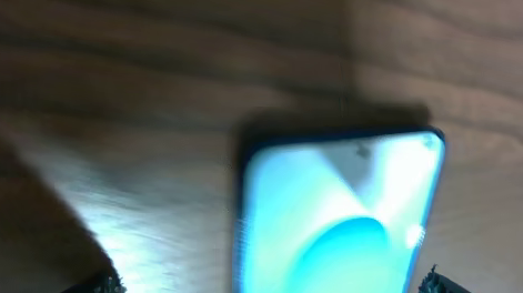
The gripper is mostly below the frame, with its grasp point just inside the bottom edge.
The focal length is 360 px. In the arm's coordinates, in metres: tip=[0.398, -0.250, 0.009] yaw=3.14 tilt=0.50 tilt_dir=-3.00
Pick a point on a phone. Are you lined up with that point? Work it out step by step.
Phone: at (335, 190)
Where the gripper would land: (246, 265)
Error right in the image ≈ 0.028 m
Error up in the image ≈ 0.019 m
Image right, in the arm's axes = (cos(yaw), sin(yaw)) = (cos(3.14), sin(3.14)) = (-1.000, 0.002)
Image up, in the arm's axes = (-sin(yaw), cos(yaw)) = (-0.002, -1.000)
Move = error right × image right + error up × image up = 0.028 × (-1.000, 0.002) + 0.019 × (-0.002, -1.000) = (-0.028, -0.019) m
Goal = tip + move = (0.398, -0.250) + (-0.028, -0.019) = (0.370, -0.269) m
Length of the move = √((-0.028)² + (-0.019)²) = 0.034 m
Lined up (within 0.02 m)? 0.034 ≥ 0.02, so no
